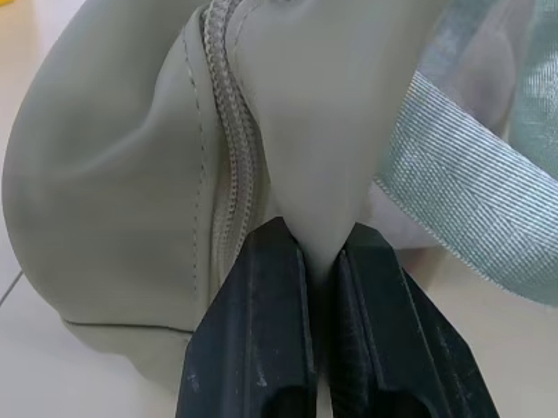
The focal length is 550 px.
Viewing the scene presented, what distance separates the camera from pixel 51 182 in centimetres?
11.3

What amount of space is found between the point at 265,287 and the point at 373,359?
1.6cm

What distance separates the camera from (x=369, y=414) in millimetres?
63

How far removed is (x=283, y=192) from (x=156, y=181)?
3.6 cm

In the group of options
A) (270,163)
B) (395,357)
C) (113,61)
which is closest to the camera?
(395,357)

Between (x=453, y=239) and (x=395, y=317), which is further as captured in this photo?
(x=453, y=239)

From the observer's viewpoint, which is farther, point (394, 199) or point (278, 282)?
point (394, 199)

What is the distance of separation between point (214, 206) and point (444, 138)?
44 millimetres

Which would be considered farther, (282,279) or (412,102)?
(412,102)

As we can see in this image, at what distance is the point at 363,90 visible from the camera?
7.8cm

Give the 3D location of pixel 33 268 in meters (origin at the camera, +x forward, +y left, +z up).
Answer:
(0.128, 0.059, -0.014)

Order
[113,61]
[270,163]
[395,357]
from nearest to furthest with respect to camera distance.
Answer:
[395,357]
[270,163]
[113,61]

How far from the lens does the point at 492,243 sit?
101 mm

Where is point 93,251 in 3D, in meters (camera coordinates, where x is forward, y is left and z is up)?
(0.122, 0.042, -0.010)

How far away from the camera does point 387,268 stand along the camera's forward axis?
0.07 meters

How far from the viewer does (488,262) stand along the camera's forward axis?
105 mm

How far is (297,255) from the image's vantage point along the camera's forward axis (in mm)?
78

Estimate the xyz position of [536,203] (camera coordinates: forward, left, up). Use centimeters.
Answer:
(9.5, -4.4, 0.1)

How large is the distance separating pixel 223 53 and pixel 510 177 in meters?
0.05

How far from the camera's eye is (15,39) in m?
0.31

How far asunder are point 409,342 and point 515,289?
1.96 inches

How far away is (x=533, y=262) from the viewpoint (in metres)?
0.10
